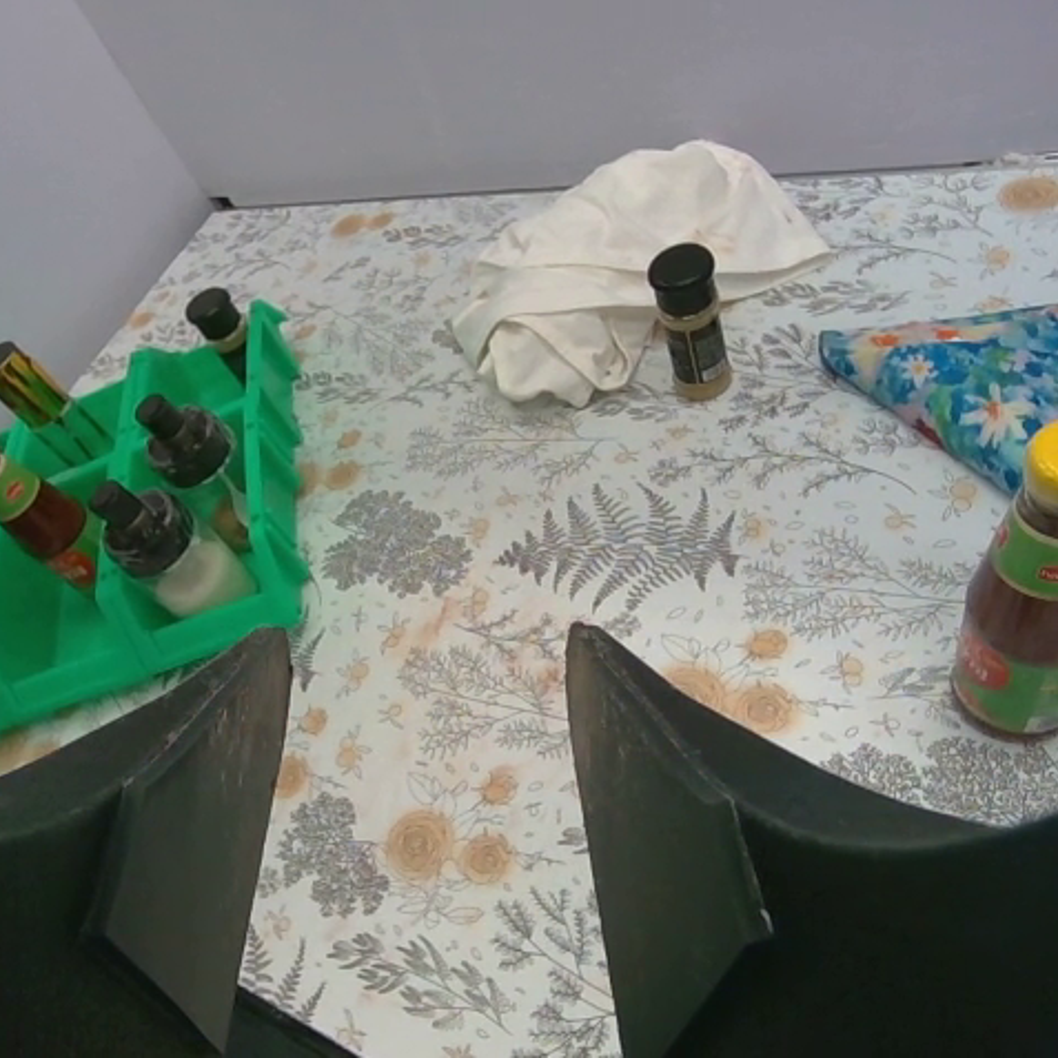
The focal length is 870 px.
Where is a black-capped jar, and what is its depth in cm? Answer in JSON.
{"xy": [682, 271], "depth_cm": 53.7}
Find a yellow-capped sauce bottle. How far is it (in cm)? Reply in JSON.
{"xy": [1045, 586], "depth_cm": 32.2}
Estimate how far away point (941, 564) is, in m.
0.477
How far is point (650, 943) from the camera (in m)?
0.092
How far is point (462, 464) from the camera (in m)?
0.657
